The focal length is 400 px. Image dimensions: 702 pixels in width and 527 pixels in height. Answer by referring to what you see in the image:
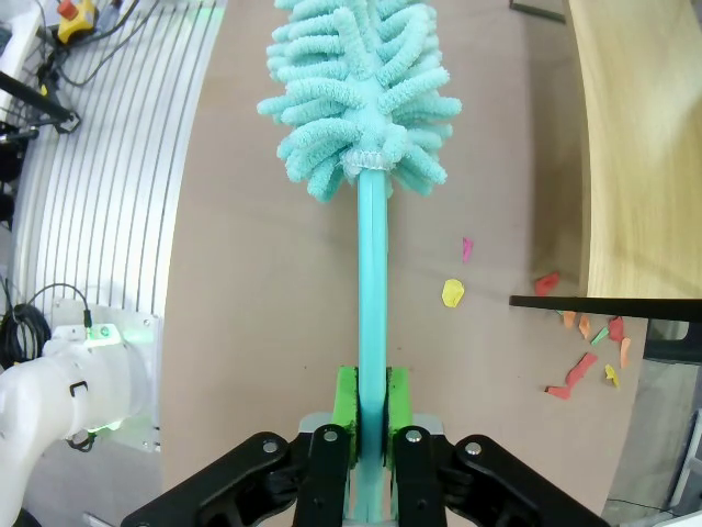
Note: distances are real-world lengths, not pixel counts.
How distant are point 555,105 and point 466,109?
4.13 inches

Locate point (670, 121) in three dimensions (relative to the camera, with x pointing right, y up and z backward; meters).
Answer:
(0.246, 0.115, -0.210)

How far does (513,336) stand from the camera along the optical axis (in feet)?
1.256

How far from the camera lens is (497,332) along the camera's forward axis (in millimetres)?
387

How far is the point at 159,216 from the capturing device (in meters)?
0.623

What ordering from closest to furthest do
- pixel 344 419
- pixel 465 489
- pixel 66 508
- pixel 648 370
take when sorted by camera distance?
1. pixel 465 489
2. pixel 344 419
3. pixel 648 370
4. pixel 66 508

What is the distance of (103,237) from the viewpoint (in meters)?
0.645

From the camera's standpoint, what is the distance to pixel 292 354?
43.3 centimetres

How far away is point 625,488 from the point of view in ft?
2.966

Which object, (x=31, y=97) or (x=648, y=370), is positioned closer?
(x=31, y=97)

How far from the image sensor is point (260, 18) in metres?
0.453

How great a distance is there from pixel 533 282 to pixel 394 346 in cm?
15.9

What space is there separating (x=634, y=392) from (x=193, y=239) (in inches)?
21.43

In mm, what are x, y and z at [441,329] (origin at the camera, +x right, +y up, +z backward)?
(102, -56, -400)

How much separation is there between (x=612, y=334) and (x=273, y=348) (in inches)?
14.69

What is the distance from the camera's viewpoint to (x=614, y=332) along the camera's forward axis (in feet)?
1.170

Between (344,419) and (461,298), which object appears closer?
(344,419)

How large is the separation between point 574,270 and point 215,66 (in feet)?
1.641

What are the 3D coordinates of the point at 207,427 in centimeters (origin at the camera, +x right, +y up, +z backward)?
(-16.6, -18.8, -45.4)

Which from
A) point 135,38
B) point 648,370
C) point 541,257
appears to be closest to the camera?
point 541,257

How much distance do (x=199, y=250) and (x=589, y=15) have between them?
470 mm

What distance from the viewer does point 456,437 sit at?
0.391 m

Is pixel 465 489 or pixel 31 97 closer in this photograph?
pixel 465 489
